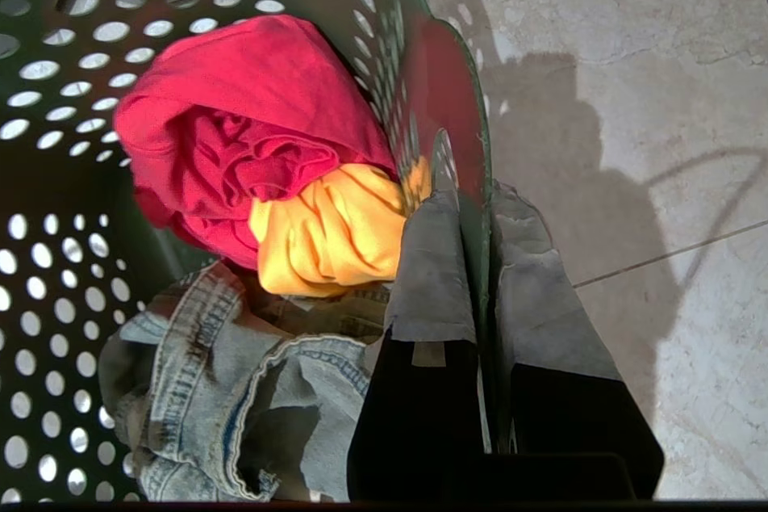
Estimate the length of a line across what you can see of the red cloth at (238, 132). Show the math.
True span ≈ 9.2 cm
Endpoints: (179, 41), (282, 199)
Span in pixels = √((282 − 179)² + (199 − 41)²) = 189 px
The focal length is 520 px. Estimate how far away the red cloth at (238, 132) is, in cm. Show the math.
Depth = focal length × true span ÷ span in pixels = 520 × 9.2 ÷ 189 = 25.3 cm
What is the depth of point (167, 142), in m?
0.246
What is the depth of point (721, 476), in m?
0.518
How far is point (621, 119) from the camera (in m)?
0.520
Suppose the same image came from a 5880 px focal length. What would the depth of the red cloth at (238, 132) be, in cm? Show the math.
Depth = focal length × true span ÷ span in pixels = 5880 × 9.2 ÷ 189 = 286.2 cm
